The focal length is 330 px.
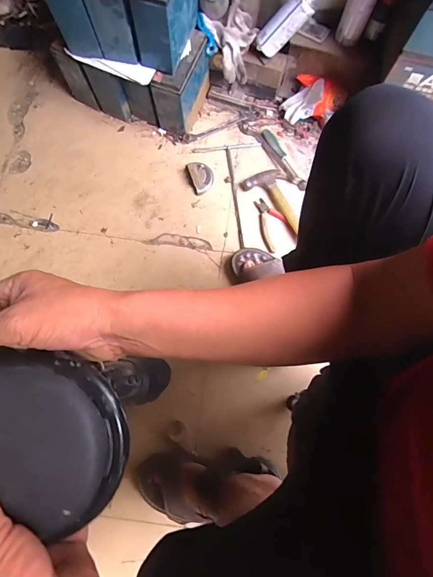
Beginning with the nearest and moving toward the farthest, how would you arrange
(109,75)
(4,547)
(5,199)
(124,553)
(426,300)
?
(4,547)
(426,300)
(124,553)
(109,75)
(5,199)

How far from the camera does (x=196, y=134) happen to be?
36.13 inches

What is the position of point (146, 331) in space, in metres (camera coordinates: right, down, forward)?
(-0.059, 0.036, 0.285)

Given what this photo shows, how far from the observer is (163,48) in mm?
690

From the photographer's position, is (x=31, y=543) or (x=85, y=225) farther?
(x=85, y=225)

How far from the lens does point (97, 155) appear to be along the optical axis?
2.940 feet

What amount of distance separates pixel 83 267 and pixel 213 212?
355mm

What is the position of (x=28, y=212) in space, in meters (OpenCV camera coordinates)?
(-0.484, -0.198, 0.863)

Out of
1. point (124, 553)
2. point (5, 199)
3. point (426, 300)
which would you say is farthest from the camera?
point (5, 199)

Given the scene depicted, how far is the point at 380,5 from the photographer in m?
0.713

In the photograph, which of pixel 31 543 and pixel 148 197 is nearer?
pixel 31 543

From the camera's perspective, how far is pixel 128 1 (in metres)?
0.607

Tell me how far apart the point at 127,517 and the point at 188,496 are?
5.61 inches

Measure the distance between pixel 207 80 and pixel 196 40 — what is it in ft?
0.430

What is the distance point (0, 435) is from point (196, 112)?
0.908m

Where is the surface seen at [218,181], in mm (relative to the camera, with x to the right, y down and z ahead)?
(5, -290, 885)

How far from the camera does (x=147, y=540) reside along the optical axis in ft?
2.295

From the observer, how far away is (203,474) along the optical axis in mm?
668

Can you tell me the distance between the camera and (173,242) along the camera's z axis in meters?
0.845

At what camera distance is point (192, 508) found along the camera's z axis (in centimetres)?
66.5

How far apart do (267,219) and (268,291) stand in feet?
1.878

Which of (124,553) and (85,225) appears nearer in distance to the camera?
(124,553)

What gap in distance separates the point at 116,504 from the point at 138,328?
610 millimetres
